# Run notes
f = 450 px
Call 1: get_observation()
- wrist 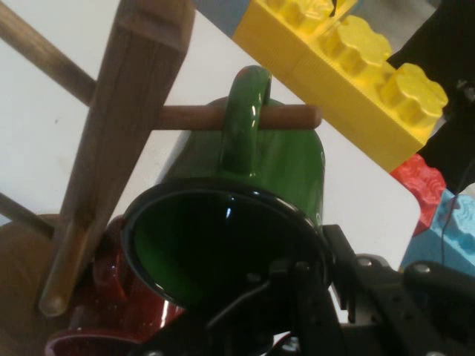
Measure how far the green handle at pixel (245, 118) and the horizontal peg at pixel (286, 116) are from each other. About 1.5 cm.
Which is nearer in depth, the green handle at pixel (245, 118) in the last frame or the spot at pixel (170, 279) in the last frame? The green handle at pixel (245, 118) in the last frame.
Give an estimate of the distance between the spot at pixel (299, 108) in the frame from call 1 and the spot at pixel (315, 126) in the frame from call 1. About 0.8 cm.
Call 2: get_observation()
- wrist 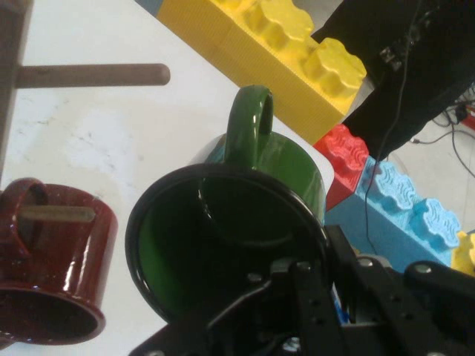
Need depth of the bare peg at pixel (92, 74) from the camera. About 17.8 cm.
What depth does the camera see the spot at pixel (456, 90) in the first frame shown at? About 99.5 cm.
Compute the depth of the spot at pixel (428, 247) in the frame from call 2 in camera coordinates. About 104.1 cm.
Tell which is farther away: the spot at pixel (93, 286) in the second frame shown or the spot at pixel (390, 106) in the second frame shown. The spot at pixel (390, 106) in the second frame shown.
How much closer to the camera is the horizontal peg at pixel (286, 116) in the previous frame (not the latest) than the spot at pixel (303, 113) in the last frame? 79.1 cm.
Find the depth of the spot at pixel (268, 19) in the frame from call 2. About 87.3 cm.
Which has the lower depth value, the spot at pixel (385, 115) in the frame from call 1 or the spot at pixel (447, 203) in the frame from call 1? The spot at pixel (385, 115) in the frame from call 1.
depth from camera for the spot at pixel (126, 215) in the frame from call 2 About 46.1 cm.
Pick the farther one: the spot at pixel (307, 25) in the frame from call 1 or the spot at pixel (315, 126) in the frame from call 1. The spot at pixel (307, 25) in the frame from call 1.
